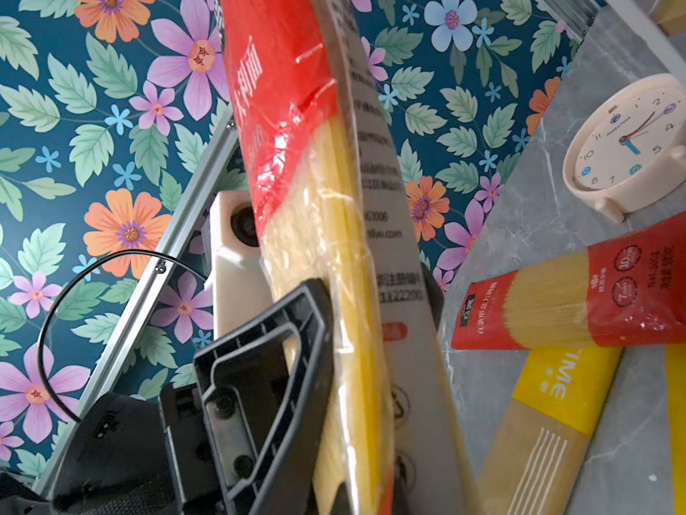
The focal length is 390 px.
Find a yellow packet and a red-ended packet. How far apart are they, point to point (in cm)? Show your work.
Yellow packet: at (531, 470), depth ≈ 32.1 cm
Red-ended packet: at (619, 293), depth ≈ 28.3 cm
Gap in the image plane ≈ 14.7 cm
Depth gap = 32.1 − 28.3 = 3.8 cm
Total distance = √(gap in the image plane² + depth gap²) = √(14.7² + 3.8²) = 15.2 cm
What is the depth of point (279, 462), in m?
0.11
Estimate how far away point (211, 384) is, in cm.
13.9
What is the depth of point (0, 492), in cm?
30.2
